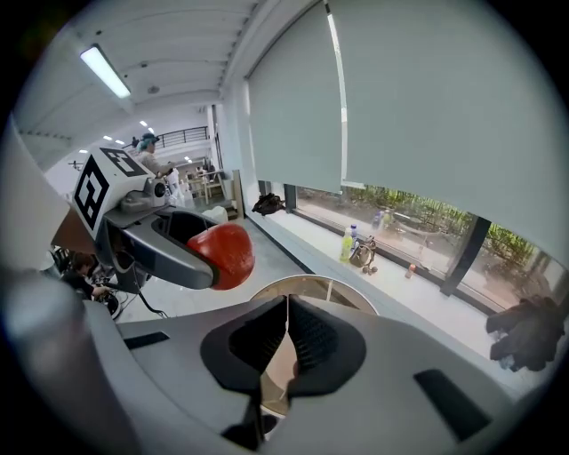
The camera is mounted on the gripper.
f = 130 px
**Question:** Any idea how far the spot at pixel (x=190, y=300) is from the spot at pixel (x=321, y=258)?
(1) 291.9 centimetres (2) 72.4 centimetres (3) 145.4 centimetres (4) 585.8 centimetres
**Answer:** 3

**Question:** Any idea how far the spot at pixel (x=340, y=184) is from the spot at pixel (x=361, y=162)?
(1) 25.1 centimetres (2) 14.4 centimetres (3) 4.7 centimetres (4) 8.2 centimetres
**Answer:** 1

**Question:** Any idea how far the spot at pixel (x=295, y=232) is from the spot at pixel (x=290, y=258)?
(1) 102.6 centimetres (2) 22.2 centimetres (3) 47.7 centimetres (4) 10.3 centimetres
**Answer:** 3

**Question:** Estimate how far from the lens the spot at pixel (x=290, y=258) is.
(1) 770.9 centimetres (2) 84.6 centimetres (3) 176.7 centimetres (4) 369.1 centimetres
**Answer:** 3

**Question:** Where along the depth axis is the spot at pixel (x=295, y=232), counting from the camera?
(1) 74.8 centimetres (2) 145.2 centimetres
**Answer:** 2

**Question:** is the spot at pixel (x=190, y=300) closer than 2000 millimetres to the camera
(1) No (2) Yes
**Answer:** 2

